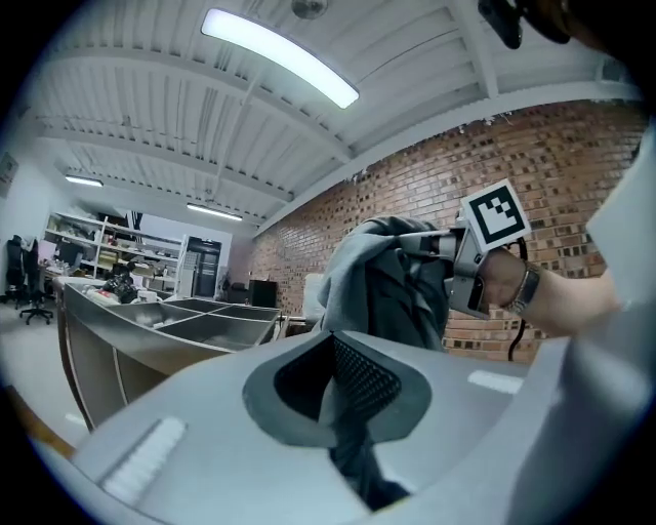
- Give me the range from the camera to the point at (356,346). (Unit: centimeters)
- 8 cm
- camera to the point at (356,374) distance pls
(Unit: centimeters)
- 8 cm
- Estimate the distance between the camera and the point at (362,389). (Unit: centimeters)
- 7 cm
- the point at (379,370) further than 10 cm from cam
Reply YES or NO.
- NO
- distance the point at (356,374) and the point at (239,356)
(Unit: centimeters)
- 7 cm
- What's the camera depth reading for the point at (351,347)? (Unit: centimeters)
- 8 cm
